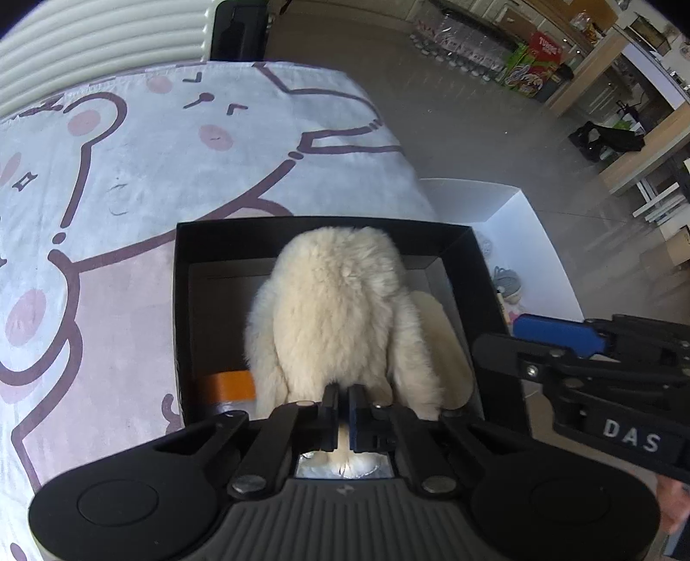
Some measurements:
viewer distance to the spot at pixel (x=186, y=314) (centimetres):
16.5
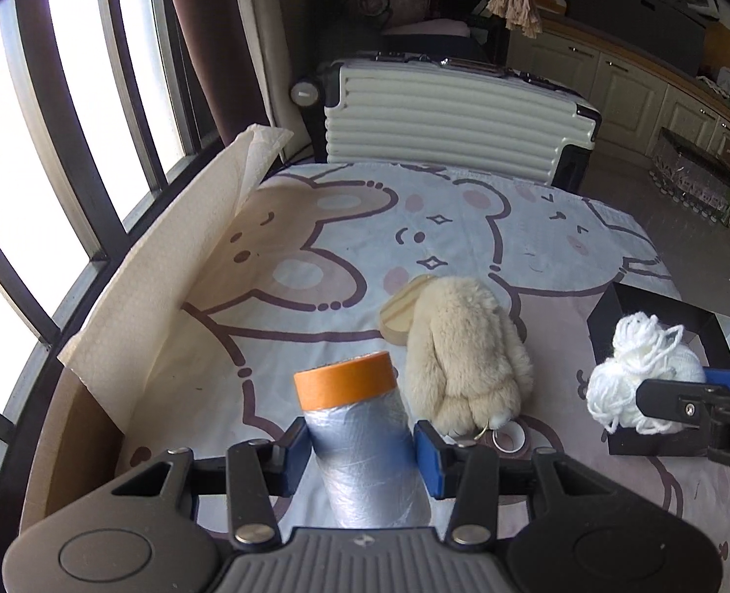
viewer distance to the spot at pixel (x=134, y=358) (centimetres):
30.2
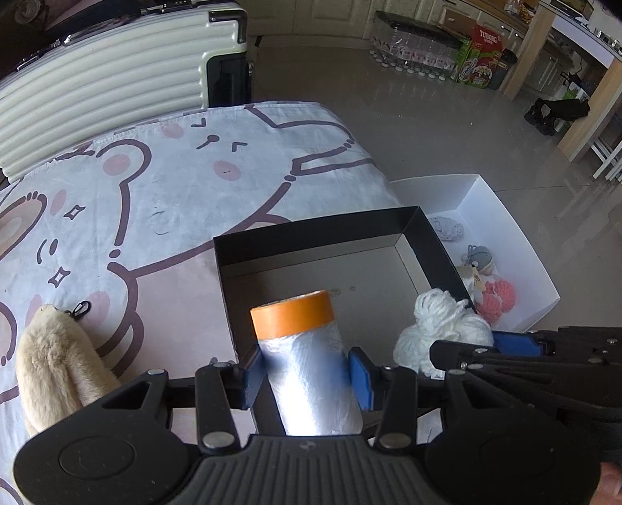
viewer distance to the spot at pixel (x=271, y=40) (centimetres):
107.5
